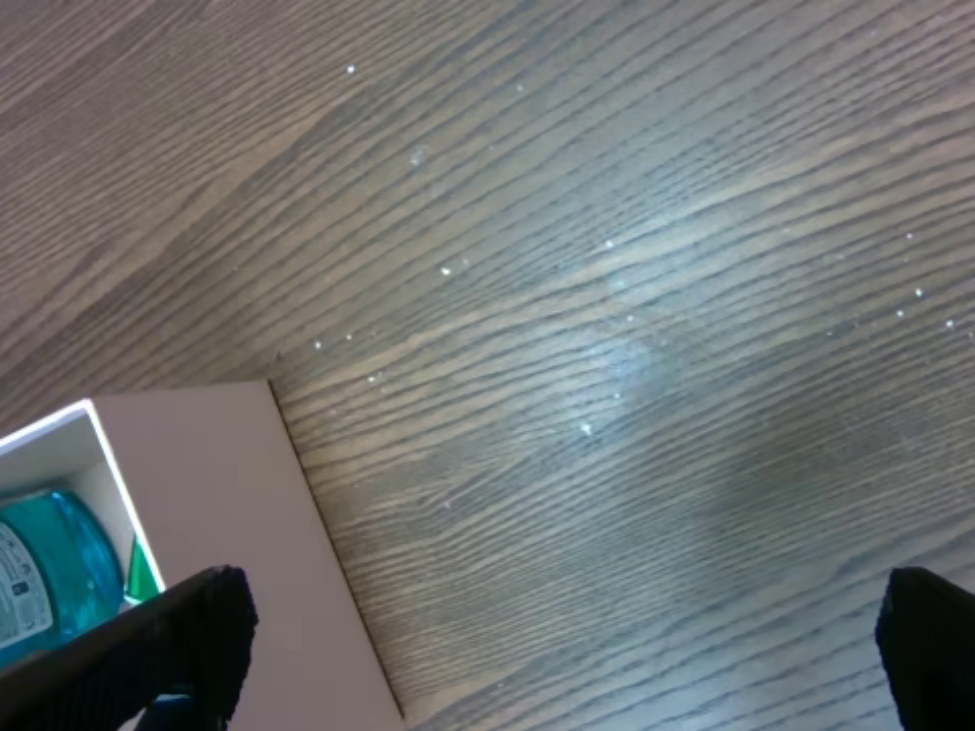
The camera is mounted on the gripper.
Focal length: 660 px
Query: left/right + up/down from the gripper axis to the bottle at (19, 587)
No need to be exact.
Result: left: 254mm, then down: 153mm
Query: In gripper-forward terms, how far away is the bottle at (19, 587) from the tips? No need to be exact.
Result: about 162mm
